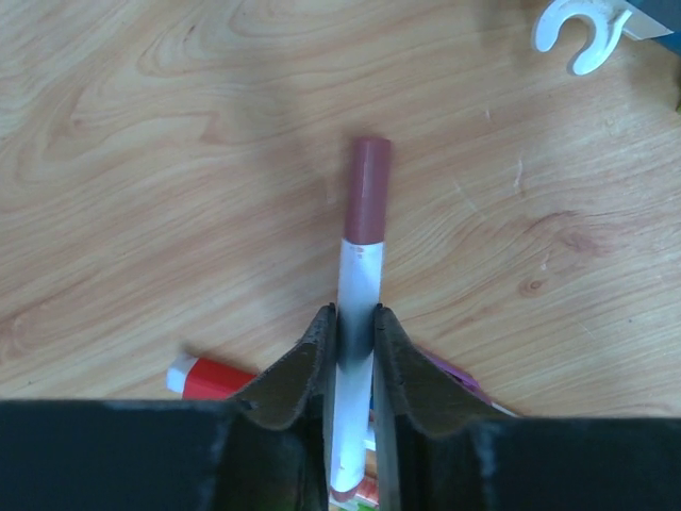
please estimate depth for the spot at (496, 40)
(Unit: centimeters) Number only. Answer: 12.2
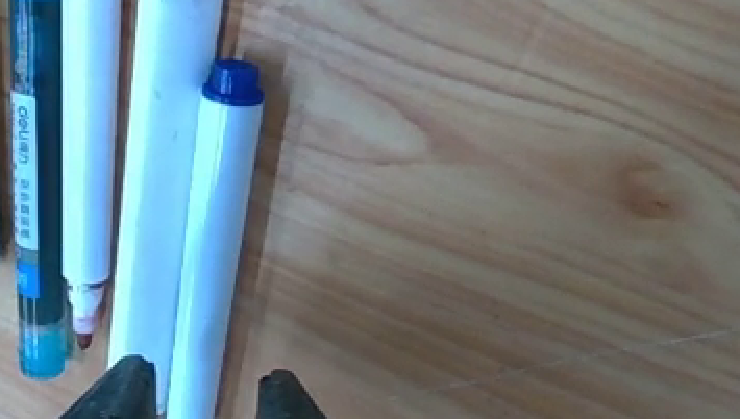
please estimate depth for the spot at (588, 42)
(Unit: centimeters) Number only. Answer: 12.7
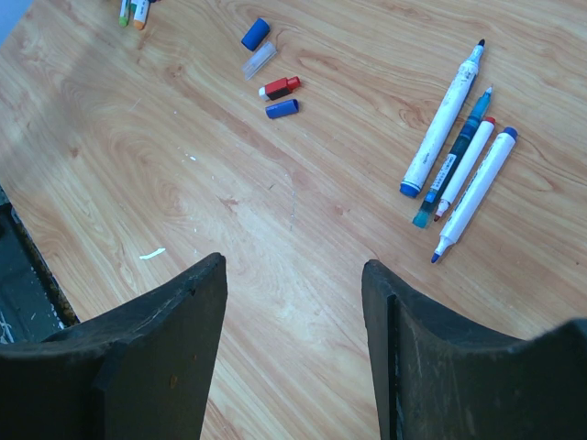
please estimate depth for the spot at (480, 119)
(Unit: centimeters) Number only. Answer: 28.9
